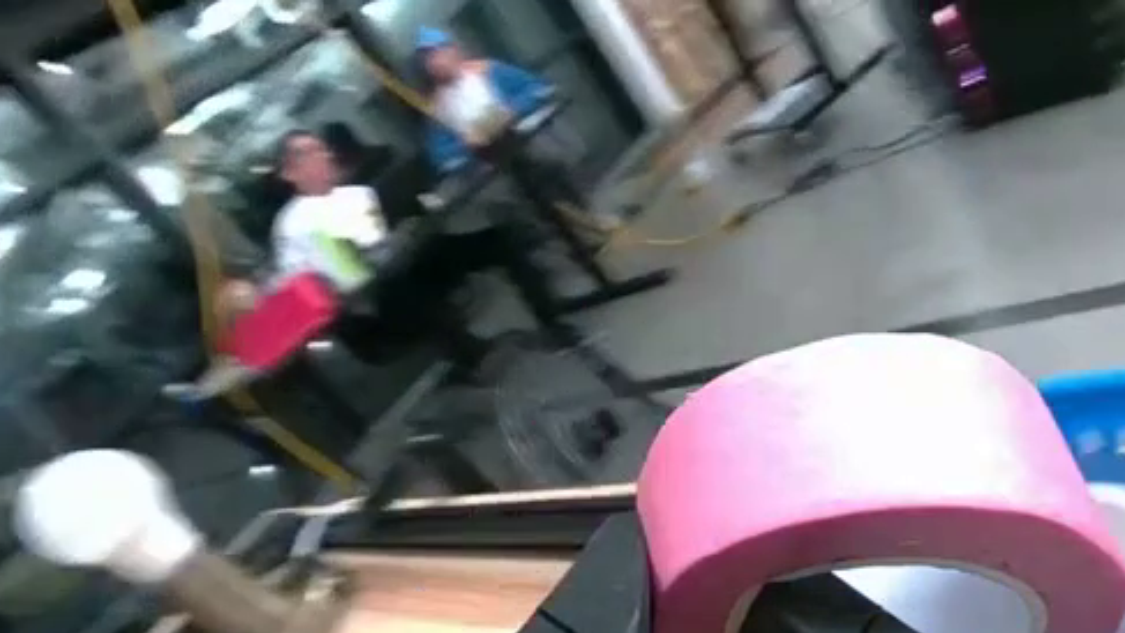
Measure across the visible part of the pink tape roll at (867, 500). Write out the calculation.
Real size ≈ 5.1 cm
Edge pixels: (648, 543), (1089, 494)
Apparent size = √((1089 - 648)² + (543 - 494)²) = 444 px
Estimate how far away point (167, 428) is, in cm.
324.0
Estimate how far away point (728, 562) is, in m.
0.081
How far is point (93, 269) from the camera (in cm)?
309.3
